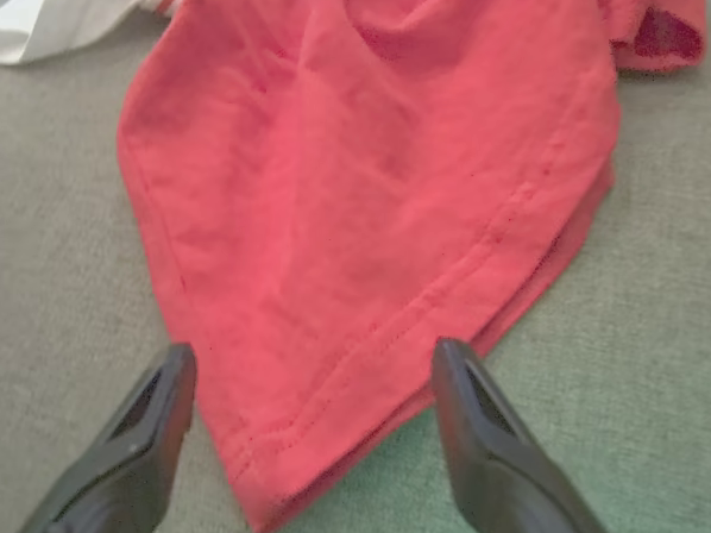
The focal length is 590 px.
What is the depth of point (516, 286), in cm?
15.2
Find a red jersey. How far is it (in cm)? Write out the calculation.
Position in the image: (376, 133)
Edges: (143, 240), (704, 18)
Span in pixels = sqrt((704 - 143)**2 + (240 - 18)**2) = 603 px
Actual span ~ 19.9 cm
Depth = focal length * actual span / span in pixels = 590 * 19.9 / 603 = 19.5 cm
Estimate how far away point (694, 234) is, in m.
0.158
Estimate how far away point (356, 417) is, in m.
0.140
